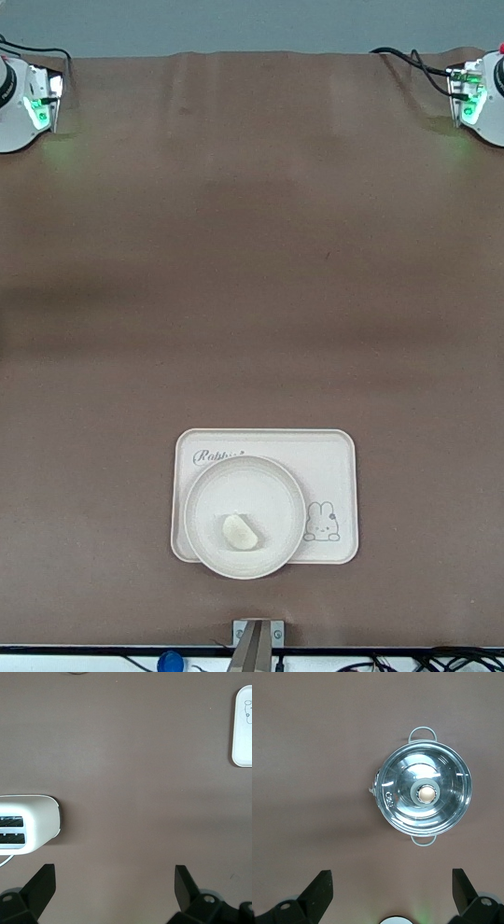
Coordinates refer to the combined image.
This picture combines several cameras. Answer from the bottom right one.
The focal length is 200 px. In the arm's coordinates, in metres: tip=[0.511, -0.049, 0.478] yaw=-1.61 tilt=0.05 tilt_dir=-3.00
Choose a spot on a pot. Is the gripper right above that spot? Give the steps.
Pot: pixel (422, 793)
Where the gripper would land: (399, 796)
Error right in the image ≈ 0.053 m
Error up in the image ≈ 0.023 m
Image right, in the arm's axes = (cos(yaw), sin(yaw)) = (cos(-1.61), sin(-1.61)) = (-0.039, -0.999)
Image up, in the arm's axes = (-sin(yaw), cos(yaw)) = (0.999, -0.039)
Move = error right * image right + error up * image up = 0.053 * (-0.039, -0.999) + 0.023 * (0.999, -0.039) = (0.021, -0.054) m
New position = tip + move = (0.511, -0.049) + (0.021, -0.054) = (0.532, -0.103) m
Distance to move = sqrt(0.021^2 + (-0.054)^2) = 0.058 m
Lined up (within 0.02 m)? 0.058 >= 0.02, so no
